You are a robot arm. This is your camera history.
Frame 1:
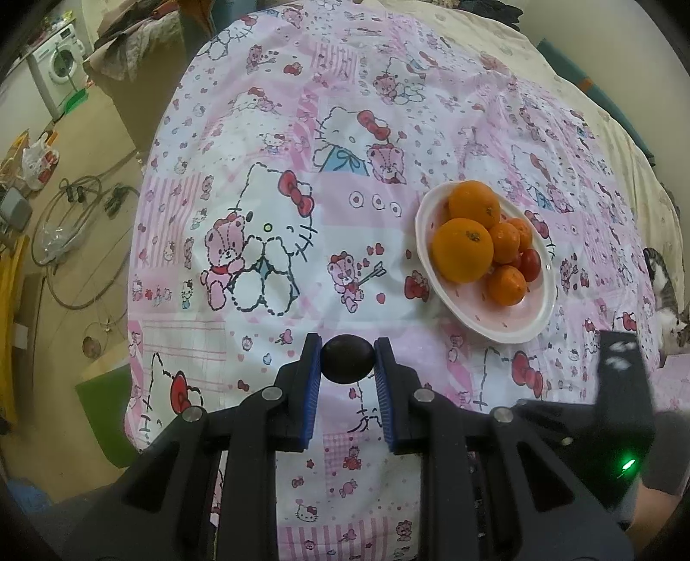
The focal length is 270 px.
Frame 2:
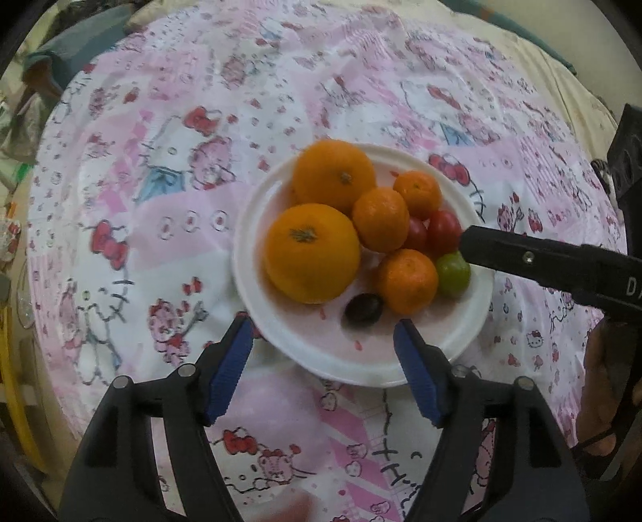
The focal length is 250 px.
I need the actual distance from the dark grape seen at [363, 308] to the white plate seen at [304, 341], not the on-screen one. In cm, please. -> 4.5 centimetres
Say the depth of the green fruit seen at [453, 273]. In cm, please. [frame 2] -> 15.8 centimetres
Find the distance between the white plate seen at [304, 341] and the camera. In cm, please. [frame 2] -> 14.3 centimetres
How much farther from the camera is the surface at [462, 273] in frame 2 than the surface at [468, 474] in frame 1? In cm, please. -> 11.3 centimetres
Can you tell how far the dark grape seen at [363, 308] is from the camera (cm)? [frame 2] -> 16.0 centimetres
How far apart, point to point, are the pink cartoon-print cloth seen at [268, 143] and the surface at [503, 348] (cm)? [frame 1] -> 32.3 centimetres
